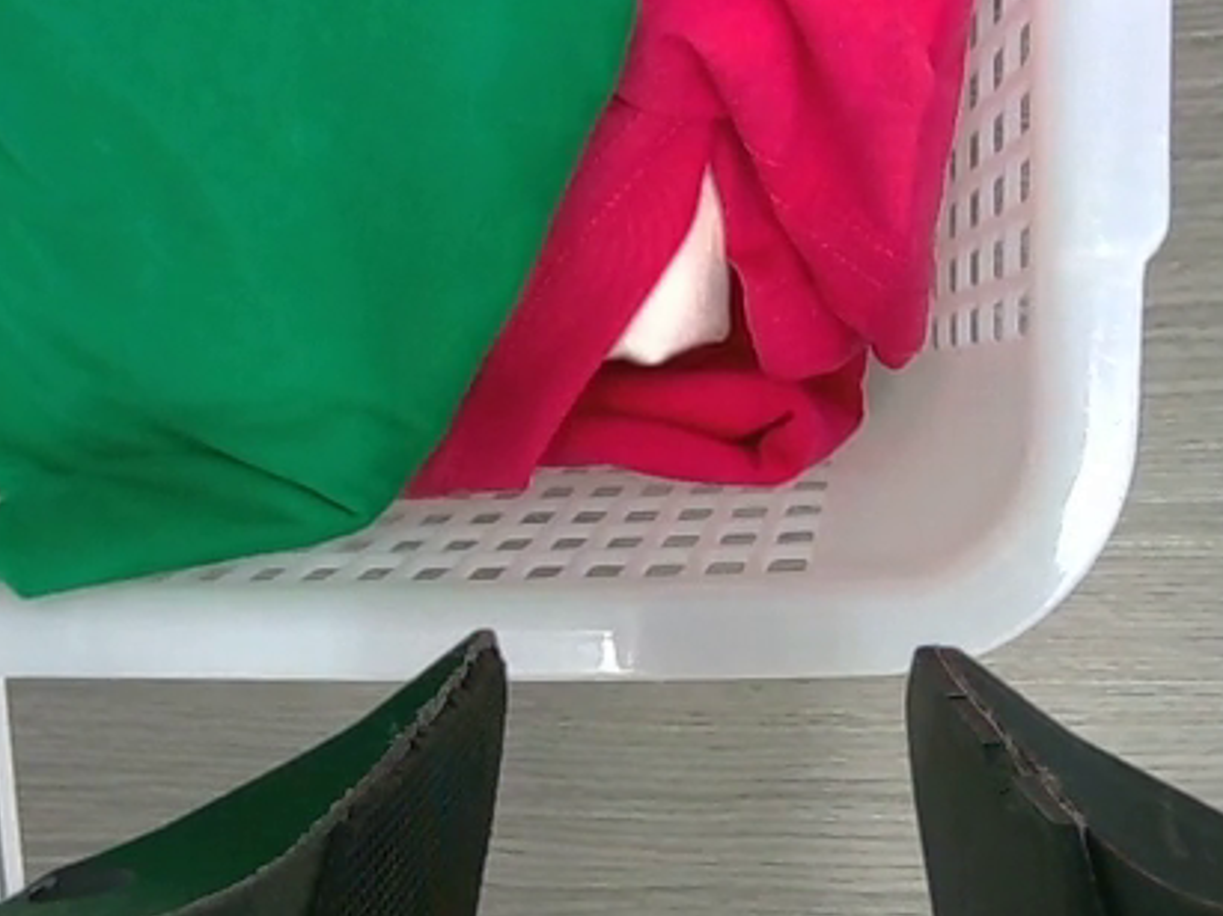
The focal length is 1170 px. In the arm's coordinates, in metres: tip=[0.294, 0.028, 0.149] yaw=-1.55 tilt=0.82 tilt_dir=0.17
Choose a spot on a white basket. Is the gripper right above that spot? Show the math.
White basket: at (1096, 245)
Where the gripper would land: (748, 623)
Gap right in the picture ≈ 0.050 m
Gap up in the picture ≈ 0.055 m
Picture right, in the arm's axes = (cos(yaw), sin(yaw)) = (cos(-1.55), sin(-1.55)) = (0.021, -1.000)
Picture up, in the arm's axes = (-sin(yaw), cos(yaw)) = (1.000, 0.021)
Move = gap right * picture right + gap up * picture up = 0.050 * (0.021, -1.000) + 0.055 * (1.000, 0.021) = (0.056, -0.049) m
Target = tip + move = (0.294, 0.028) + (0.056, -0.049) = (0.350, -0.021) m
Length of the move = sqrt(0.056^2 + (-0.049)^2) = 0.074 m
Lined up (within 0.02 m)? 0.074 >= 0.02, so no
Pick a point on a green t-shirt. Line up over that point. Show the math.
Green t-shirt: at (174, 126)
Where the gripper would land: (748, 623)
Gap right in the picture ≈ -0.092 m
Gap up in the picture ≈ 0.078 m
Picture right, in the arm's axes = (cos(yaw), sin(yaw)) = (cos(-1.55), sin(-1.55)) = (0.021, -1.000)
Picture up, in the arm's axes = (-sin(yaw), cos(yaw)) = (1.000, 0.021)
Move = gap right * picture right + gap up * picture up = -0.092 * (0.021, -1.000) + 0.078 * (1.000, 0.021) = (0.076, 0.094) m
Target = tip + move = (0.294, 0.028) + (0.076, 0.094) = (0.370, 0.122) m
Length of the move = sqrt(0.076^2 + 0.094^2) = 0.121 m
Lined up already (within 0.02 m)? 0.121 >= 0.02, so no
